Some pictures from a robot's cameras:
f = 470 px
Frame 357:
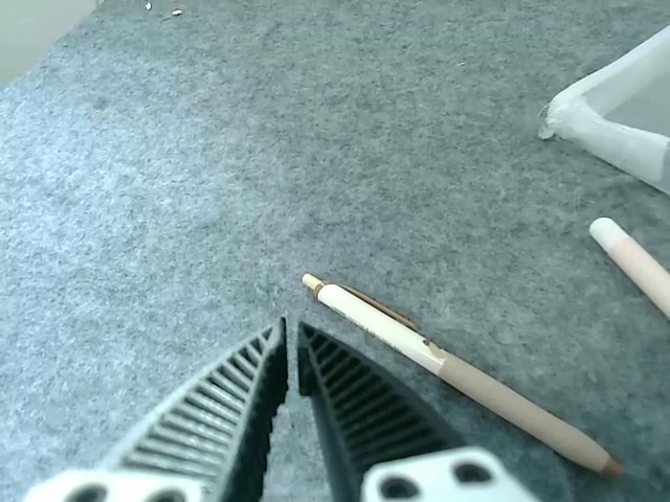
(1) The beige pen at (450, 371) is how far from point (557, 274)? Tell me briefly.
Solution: approx 2.5 inches
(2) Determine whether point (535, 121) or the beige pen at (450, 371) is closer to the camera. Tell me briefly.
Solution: The beige pen at (450, 371), I think.
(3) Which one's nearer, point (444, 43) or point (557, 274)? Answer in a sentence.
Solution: Point (557, 274) sits closer.
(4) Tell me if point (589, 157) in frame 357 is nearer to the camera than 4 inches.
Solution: no
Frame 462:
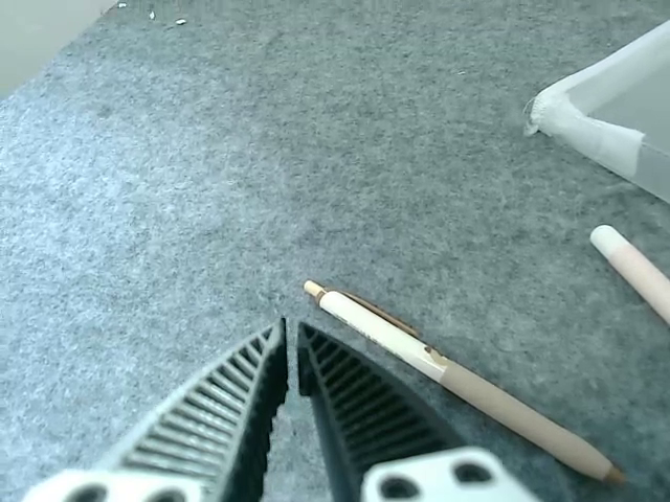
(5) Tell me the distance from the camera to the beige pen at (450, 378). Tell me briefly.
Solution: Roughly 6.7 inches.
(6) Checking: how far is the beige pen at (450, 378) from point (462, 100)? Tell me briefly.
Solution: Best guess: 6.2 inches.
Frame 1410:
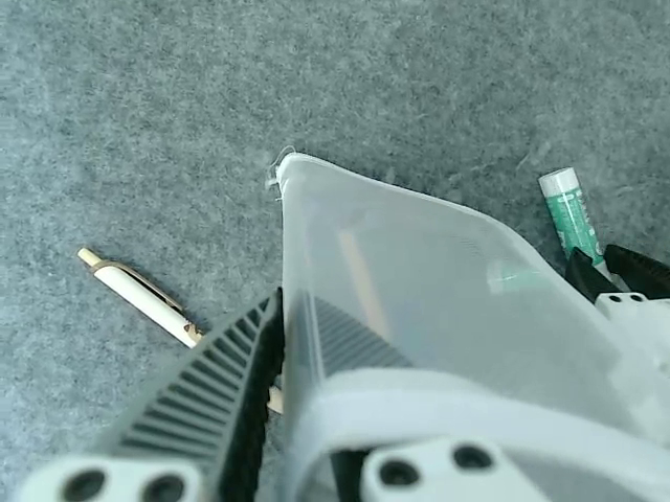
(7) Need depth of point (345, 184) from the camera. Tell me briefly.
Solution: 9.9 inches from the camera.
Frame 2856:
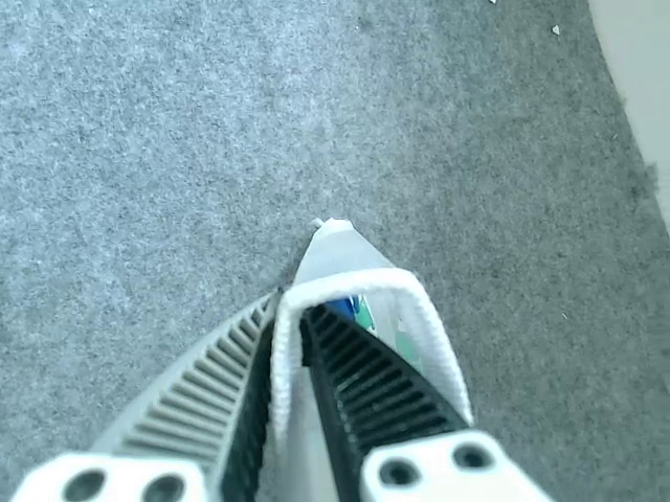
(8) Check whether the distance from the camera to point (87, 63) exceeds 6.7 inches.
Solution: yes
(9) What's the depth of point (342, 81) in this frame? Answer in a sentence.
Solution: The camera is 12.2 inches from point (342, 81).
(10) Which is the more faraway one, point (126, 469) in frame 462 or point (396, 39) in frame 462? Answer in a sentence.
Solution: Point (396, 39) in frame 462 is deeper.
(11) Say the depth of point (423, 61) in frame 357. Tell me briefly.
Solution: Around 10.7 inches.
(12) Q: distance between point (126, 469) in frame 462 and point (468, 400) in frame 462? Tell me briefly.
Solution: Roughly 4.9 inches.
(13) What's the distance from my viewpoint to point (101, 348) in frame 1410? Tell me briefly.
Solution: 9.7 inches from the camera.
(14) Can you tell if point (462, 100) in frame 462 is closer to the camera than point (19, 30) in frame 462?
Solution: yes
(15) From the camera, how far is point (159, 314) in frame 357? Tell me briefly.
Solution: Roughly 8.8 inches from the viewpoint.
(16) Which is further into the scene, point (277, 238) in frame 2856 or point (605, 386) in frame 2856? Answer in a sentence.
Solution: Point (605, 386) in frame 2856, it's more distant.
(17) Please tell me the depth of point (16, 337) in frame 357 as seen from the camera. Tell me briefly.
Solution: Approximately 9.1 inches.
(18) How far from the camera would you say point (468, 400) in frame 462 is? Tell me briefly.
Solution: 6.6 inches from the camera.
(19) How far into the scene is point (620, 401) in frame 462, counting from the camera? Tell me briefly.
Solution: 6.6 inches.
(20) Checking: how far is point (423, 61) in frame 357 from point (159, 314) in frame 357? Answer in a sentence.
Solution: The distance is about 7.9 inches.
